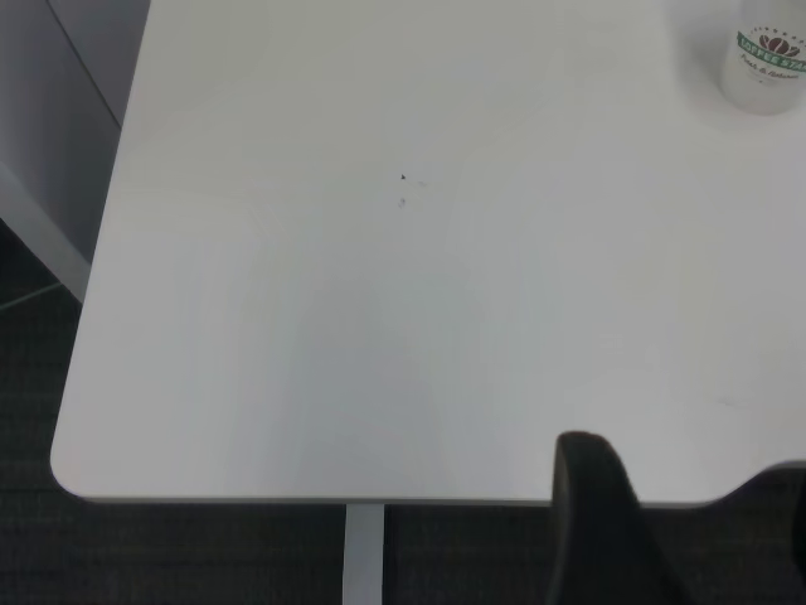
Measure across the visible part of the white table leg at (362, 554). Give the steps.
Real span ≈ 5.9 cm
Endpoints: (344, 554), (382, 555)
Apparent span = sqrt((382 - 344)^2 + (555 - 554)^2) = 38 px
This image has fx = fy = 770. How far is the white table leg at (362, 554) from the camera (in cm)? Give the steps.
Distance from the camera = focal length * real span / apparent span = 770 * 5.9 / 38 = 119.6 cm
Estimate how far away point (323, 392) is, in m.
0.49
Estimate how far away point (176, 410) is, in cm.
49.3
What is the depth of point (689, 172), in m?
0.56
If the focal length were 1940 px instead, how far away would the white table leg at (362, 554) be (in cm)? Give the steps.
Distance from the camera = focal length * real span / apparent span = 1940 * 5.9 / 38 = 301.2 cm
